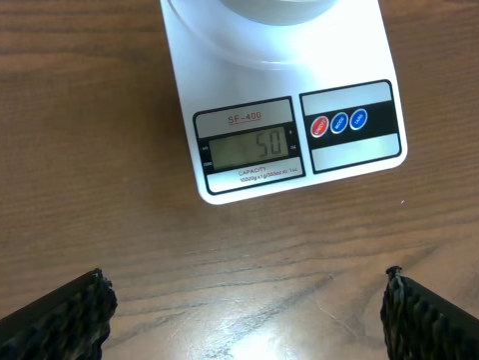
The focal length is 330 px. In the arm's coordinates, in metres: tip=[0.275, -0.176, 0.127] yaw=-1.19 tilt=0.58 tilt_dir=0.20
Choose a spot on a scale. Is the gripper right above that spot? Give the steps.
Scale: pixel (289, 91)
Spot straight below the gripper: (226, 249)
Offset right in the image ≈ 0.040 m
Offset up in the image ≈ 0.107 m
Image right, in the arm's axes = (cos(yaw), sin(yaw)) = (cos(-1.19), sin(-1.19)) = (0.372, -0.928)
Image up, in the arm's axes = (-sin(yaw), cos(yaw)) = (0.928, 0.372)
Move = offset right * image right + offset up * image up = 0.040 * (0.372, -0.928) + 0.107 * (0.928, 0.372) = (0.114, 0.003) m
New position = tip + move = (0.275, -0.176) + (0.114, 0.003) = (0.389, -0.173) m
Length of the move = sqrt(0.114^2 + 0.003^2) = 0.114 m
Lined up (within 0.02 m)? 0.114 >= 0.02, so no
